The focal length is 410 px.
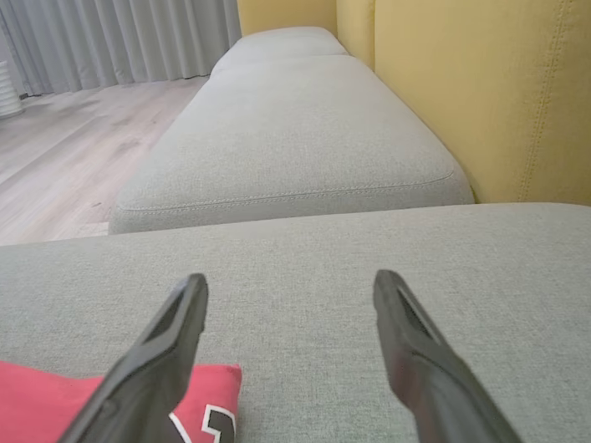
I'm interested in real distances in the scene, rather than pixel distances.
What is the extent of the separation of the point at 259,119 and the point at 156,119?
1.839m

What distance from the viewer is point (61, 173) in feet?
5.802

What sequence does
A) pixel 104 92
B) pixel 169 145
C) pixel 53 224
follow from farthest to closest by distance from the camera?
pixel 104 92
pixel 53 224
pixel 169 145

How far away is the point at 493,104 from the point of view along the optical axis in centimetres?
59.1

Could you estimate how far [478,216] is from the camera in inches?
16.79

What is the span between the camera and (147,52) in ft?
11.305

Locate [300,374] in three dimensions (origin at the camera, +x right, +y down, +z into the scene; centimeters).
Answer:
(0.3, 9.3, 24.4)

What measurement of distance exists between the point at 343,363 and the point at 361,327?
3.4 cm

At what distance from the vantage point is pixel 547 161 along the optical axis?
1.753 ft

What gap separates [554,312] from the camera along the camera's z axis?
0.280 meters

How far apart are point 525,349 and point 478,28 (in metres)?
0.539

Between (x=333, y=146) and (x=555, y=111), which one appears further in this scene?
(x=333, y=146)

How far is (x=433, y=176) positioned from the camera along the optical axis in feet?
1.972

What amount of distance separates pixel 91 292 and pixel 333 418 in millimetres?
229

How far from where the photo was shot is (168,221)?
592 millimetres

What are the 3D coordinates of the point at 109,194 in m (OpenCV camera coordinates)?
(-0.690, -0.100, 1.515)

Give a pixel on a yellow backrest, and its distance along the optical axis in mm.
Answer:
[584, 44], 463 mm

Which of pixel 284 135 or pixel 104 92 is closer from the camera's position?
pixel 284 135
